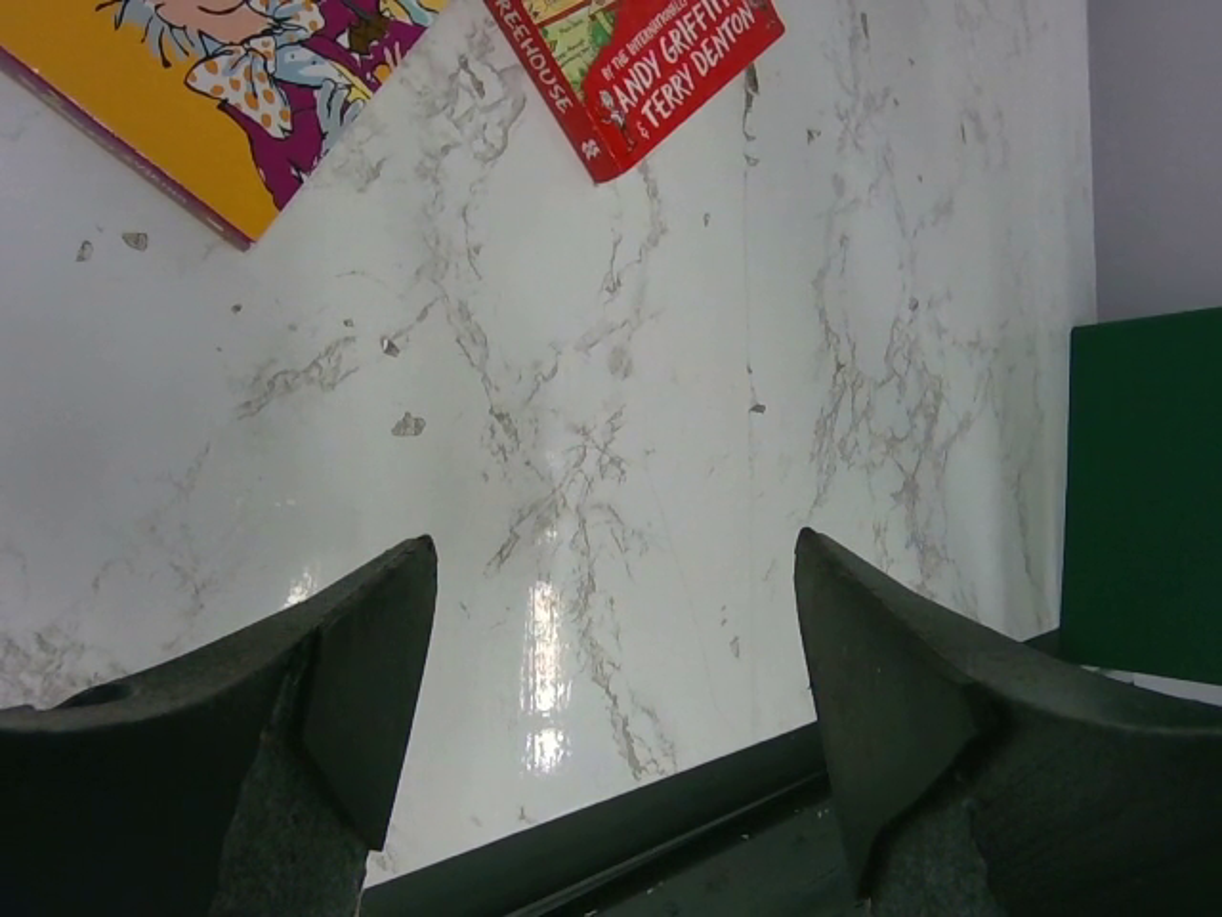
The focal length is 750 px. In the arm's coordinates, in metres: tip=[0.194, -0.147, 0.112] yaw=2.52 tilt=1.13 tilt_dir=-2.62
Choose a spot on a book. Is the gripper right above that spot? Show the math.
Book: pixel (222, 96)
Going straight down, the gripper lands at: (388, 544)
Error right in the image ~ -0.056 m
Error up in the image ~ 0.114 m
Image right, in the arm's axes = (cos(yaw), sin(yaw)) = (cos(2.52), sin(2.52)) = (-0.813, 0.582)
Image up, in the arm's axes = (-sin(yaw), cos(yaw)) = (-0.582, -0.813)
Move = error right * image right + error up * image up = -0.056 * (-0.813, 0.582) + 0.114 * (-0.582, -0.813) = (-0.021, -0.125) m
Goal = tip + move = (0.194, -0.147) + (-0.021, -0.125) = (0.173, -0.272) m
Distance to move = sqrt((-0.021)**2 + (-0.125)**2) = 0.127 m
Lined up (within 0.02 m)? 0.127 >= 0.02, so no
